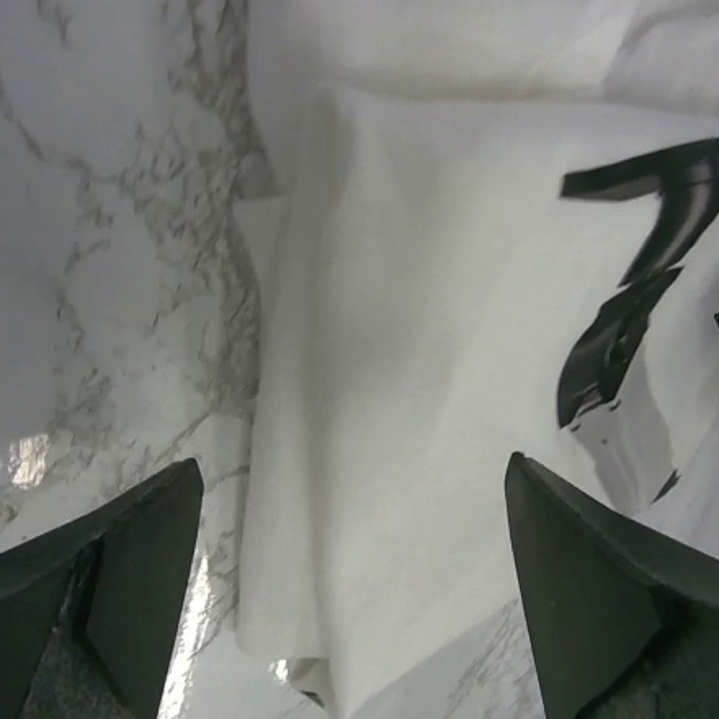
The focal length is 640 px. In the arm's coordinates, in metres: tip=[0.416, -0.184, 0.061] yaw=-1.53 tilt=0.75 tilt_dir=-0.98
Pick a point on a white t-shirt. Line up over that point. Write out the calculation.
White t-shirt: at (430, 327)
Where the gripper would land: (262, 408)
Error right in the picture: about 0.036 m
Error up in the picture: about 0.023 m
Picture right, in the arm's axes = (cos(yaw), sin(yaw)) = (cos(-1.53), sin(-1.53)) = (0.041, -0.999)
Picture up, in the arm's axes = (-sin(yaw), cos(yaw)) = (0.999, 0.041)
Move = error right * picture right + error up * picture up = 0.036 * (0.041, -0.999) + 0.023 * (0.999, 0.041) = (0.024, -0.035) m
Goal = tip + move = (0.416, -0.184) + (0.024, -0.035) = (0.440, -0.219) m
Distance to move = sqrt(0.024^2 + (-0.035)^2) = 0.042 m
Lined up already (within 0.02 m)? 0.042 >= 0.02, so no
